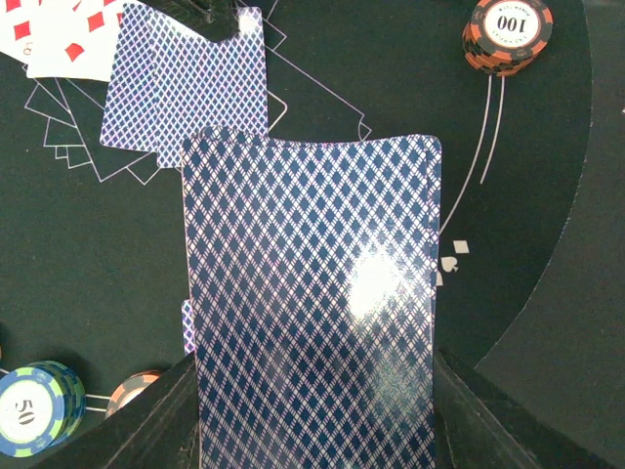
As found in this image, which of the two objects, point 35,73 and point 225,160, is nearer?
point 225,160

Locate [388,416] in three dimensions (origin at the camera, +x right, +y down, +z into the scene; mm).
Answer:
(18, 40, 84)

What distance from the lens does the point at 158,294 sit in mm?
199

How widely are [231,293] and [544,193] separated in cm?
17.9

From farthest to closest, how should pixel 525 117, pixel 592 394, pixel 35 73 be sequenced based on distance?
pixel 35 73 > pixel 525 117 > pixel 592 394

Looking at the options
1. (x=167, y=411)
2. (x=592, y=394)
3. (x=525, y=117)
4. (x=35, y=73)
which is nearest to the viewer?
(x=167, y=411)

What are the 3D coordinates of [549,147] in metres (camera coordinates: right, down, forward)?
(0.125, -0.046, 0.197)

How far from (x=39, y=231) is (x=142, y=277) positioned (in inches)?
2.61

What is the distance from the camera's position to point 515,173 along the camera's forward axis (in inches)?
7.70

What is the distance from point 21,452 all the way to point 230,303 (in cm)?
17.0

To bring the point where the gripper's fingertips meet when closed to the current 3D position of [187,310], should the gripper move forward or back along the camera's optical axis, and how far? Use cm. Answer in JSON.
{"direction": "forward", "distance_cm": 9.9}

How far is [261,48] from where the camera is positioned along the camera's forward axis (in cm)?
21.5

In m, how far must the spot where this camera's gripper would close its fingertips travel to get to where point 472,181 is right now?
0.144

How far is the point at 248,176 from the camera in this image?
0.084 meters

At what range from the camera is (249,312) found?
0.083 meters

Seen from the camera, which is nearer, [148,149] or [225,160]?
[225,160]

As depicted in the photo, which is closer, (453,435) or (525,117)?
(453,435)

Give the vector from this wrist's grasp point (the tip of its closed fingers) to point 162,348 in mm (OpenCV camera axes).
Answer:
(-77, 24, 99)

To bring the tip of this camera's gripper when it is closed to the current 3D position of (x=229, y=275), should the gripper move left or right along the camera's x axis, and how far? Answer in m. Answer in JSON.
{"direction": "left", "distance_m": 0.020}

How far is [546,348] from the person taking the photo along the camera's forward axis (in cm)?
18.2

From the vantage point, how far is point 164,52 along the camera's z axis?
21.7 cm

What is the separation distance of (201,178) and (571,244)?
7.40 inches

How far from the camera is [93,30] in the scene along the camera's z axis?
219 mm

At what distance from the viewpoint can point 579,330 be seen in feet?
0.597

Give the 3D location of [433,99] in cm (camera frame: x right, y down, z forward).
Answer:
(6.7, -7.4, 20.5)

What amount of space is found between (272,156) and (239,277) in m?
0.027

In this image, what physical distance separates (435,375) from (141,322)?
162mm
